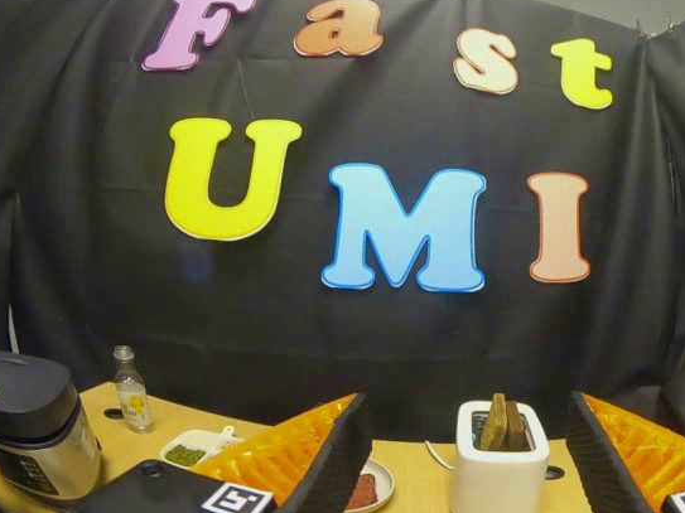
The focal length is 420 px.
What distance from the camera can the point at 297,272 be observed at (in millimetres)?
933

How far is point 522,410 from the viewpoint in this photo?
0.561 meters

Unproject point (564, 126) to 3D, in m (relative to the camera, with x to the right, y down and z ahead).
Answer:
(0.580, -0.403, 0.909)

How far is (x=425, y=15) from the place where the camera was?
3.121 feet

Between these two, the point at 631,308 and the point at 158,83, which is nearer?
the point at 631,308

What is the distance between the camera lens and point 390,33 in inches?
37.45

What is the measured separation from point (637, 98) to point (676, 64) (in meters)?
0.192

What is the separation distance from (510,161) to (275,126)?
594 millimetres

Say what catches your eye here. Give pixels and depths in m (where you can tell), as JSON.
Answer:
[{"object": "rice cooker", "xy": [28, 425]}, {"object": "white toaster", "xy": [500, 478], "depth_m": 0.425}]

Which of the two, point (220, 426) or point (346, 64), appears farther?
point (346, 64)

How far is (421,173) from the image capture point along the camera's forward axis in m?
0.926

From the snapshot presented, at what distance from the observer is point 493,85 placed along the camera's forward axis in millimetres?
931

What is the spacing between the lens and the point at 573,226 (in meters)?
0.884

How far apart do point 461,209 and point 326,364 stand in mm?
525

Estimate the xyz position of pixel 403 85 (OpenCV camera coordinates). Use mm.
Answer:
(132, -497, 941)

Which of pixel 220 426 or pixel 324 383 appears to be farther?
pixel 324 383

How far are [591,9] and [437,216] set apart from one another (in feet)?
5.670

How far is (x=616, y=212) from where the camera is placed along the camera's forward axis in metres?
0.868
